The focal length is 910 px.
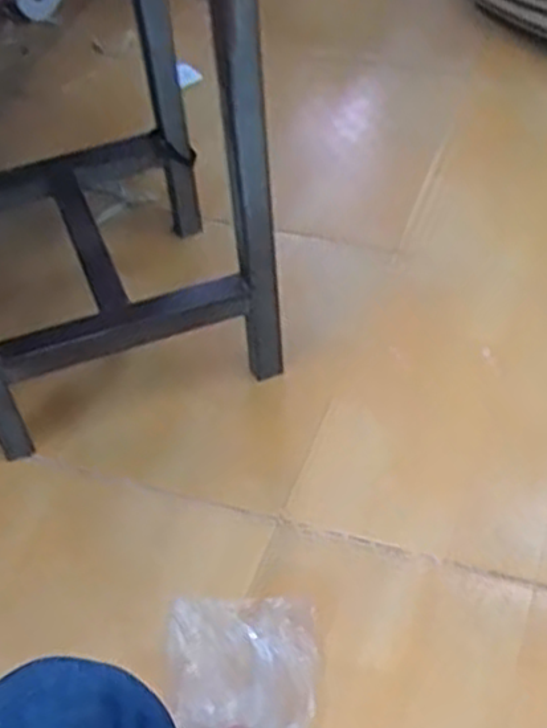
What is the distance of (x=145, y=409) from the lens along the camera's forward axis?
956mm

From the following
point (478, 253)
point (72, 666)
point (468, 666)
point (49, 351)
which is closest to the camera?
point (72, 666)

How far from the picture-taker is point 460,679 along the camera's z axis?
70.0cm

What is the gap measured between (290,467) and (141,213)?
1.407 ft

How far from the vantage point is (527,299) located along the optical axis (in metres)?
0.988

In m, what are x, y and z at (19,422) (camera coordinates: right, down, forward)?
(-0.244, 0.061, 0.885)

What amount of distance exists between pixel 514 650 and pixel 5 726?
16.84 inches

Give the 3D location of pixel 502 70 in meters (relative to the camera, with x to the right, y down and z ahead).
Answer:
(0.317, -0.391, 1.332)

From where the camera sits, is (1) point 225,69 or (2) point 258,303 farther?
(2) point 258,303

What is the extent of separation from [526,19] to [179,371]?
0.756 meters

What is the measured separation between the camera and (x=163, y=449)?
92.2cm

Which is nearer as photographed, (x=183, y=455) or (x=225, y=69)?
(x=225, y=69)

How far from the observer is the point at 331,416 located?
909 mm

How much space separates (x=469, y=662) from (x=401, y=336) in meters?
0.371

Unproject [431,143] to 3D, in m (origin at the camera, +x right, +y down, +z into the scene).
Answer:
(0.209, -0.281, 1.264)

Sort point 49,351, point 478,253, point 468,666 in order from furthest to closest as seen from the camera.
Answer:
1. point 478,253
2. point 49,351
3. point 468,666

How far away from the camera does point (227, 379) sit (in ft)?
3.166

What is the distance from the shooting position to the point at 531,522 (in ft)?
2.677

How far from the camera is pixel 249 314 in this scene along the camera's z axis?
881 mm

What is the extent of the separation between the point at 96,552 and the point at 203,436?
17.4cm

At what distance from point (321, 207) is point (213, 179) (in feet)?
0.571

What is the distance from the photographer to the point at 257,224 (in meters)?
0.819
